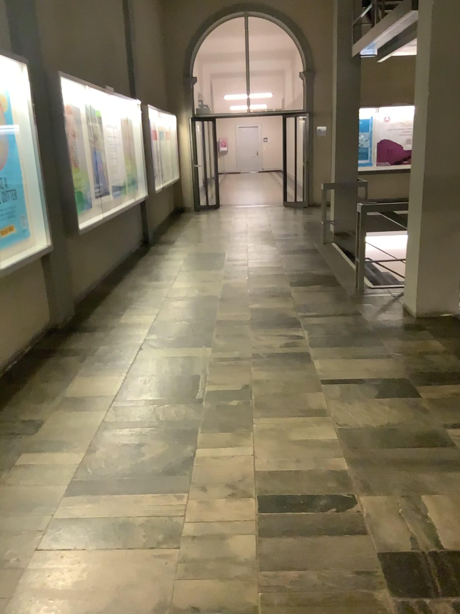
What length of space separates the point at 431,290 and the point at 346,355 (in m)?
1.27

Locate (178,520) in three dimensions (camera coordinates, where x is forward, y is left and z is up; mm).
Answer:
(2332, 216, -902)

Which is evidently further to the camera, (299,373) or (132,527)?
(299,373)

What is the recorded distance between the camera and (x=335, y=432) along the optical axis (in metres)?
2.98

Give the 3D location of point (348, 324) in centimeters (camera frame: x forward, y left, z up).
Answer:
(466, -101, -15)

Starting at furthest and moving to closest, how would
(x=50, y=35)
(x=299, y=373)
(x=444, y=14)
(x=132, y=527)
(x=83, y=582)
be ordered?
(x=50, y=35), (x=444, y=14), (x=299, y=373), (x=132, y=527), (x=83, y=582)

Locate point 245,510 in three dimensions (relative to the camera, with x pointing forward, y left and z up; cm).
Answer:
(238, -7, -87)

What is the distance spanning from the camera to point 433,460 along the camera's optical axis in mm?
2675

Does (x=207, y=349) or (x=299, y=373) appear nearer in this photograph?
(x=299, y=373)

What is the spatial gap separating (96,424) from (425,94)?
3.48 m

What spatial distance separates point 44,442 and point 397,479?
1.84 m

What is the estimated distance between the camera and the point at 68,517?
7.76 ft

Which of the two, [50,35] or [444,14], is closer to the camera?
[444,14]

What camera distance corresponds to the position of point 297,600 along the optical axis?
189 centimetres

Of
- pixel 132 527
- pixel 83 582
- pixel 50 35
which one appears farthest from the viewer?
pixel 50 35

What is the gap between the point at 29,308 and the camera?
436 cm

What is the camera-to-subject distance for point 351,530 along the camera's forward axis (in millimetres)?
2214

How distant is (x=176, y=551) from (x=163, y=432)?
97 cm

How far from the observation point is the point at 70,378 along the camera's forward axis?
3.83m

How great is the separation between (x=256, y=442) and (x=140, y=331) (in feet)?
6.73

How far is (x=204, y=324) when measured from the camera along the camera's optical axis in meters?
4.80

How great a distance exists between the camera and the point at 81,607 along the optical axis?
190cm

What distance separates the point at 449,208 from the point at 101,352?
308 cm
